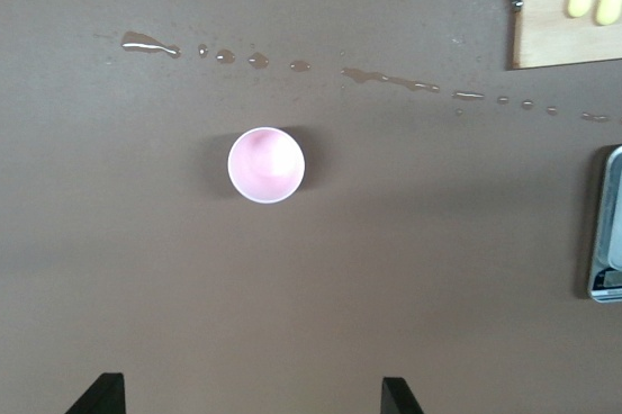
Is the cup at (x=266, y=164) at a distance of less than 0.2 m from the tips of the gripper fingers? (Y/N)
N
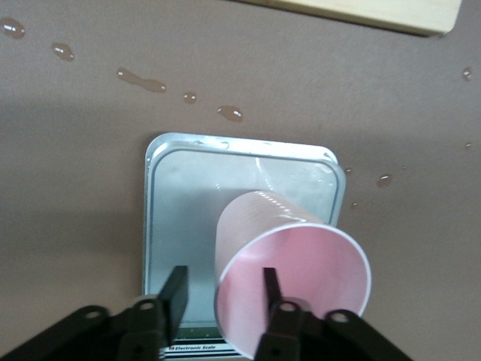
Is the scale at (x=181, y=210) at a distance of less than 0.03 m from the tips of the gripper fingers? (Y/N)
N
